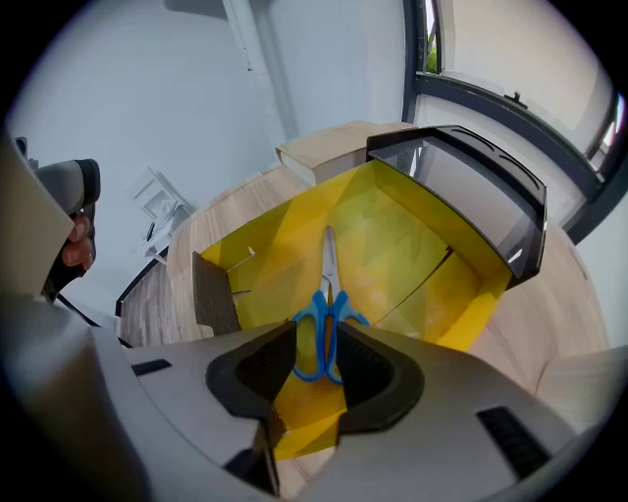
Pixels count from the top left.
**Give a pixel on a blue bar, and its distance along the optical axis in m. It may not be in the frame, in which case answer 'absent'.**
absent

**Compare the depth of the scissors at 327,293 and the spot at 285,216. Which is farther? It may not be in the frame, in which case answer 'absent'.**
Measured from the camera, the farther of the scissors at 327,293 and the spot at 285,216 is the spot at 285,216.

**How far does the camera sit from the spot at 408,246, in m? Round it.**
In this image, the depth of the spot at 408,246 is roughly 0.15 meters.

